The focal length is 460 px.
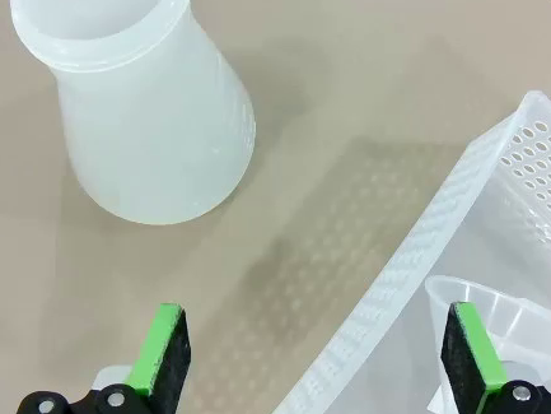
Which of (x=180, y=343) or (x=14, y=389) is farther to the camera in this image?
(x=14, y=389)

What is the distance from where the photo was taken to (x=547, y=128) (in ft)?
0.726

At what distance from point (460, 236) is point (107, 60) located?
24.6cm

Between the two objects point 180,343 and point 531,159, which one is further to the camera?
point 531,159

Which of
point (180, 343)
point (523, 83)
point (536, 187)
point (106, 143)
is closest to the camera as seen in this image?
point (180, 343)

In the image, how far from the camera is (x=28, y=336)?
24.3cm

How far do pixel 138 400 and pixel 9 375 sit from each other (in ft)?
0.660

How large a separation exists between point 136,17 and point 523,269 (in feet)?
0.943

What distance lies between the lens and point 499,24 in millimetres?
297

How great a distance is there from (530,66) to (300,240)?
0.710 ft

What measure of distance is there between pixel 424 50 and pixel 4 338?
0.329 metres

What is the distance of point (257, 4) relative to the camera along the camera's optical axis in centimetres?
27.6

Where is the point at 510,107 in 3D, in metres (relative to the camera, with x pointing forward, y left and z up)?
(0.292, -0.167, 0.069)

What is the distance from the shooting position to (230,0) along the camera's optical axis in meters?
0.274

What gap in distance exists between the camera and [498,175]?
0.286 meters

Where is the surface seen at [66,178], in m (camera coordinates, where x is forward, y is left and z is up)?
(0.254, 0.124, 0.015)

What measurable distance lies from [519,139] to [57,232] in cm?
27.9

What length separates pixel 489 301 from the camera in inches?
10.94

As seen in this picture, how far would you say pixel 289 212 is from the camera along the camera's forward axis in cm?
26.8

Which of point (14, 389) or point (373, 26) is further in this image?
point (373, 26)

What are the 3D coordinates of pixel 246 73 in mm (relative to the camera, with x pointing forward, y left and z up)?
(271, 18, 81)

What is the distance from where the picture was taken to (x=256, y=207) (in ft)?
0.871

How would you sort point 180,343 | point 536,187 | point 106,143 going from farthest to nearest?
1. point 536,187
2. point 106,143
3. point 180,343
